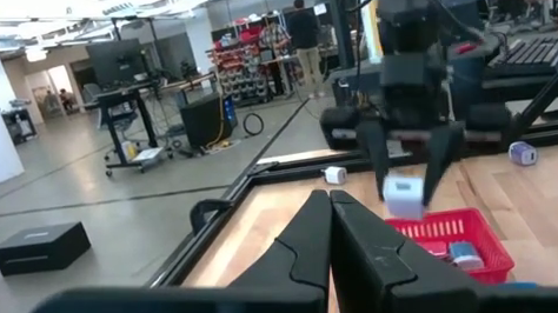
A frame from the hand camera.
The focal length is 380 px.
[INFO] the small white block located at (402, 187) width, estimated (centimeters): 3.4
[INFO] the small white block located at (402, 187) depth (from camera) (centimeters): 35.7
